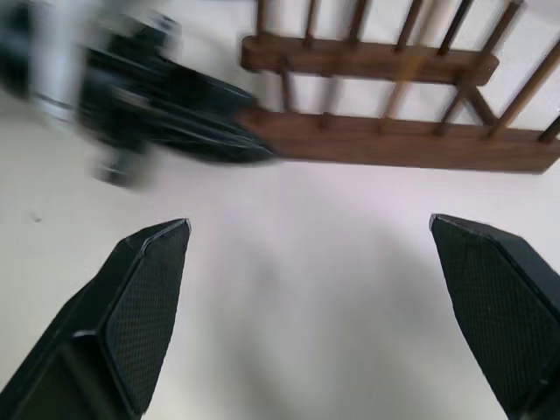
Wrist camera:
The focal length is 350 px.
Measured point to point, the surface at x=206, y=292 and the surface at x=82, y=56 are 4.5 inches apart.
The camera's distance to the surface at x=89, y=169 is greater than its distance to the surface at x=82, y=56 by 1.0 inches.
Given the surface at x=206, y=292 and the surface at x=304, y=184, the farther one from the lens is the surface at x=304, y=184.
